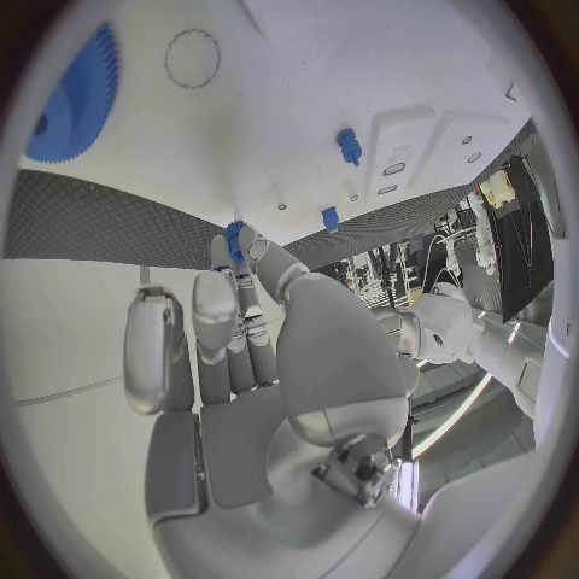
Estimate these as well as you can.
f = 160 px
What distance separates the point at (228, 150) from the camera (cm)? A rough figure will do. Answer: The depth is 9 cm.
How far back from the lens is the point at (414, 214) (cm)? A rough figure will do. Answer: The point at (414, 214) sits about 28 cm away.
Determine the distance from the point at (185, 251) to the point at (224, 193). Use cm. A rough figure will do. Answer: They're about 13 cm apart.
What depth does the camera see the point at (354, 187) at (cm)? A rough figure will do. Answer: The point at (354, 187) sits about 16 cm away.
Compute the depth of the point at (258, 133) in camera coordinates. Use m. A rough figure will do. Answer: 0.08 m from the camera.
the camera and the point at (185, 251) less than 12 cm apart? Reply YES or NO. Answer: NO
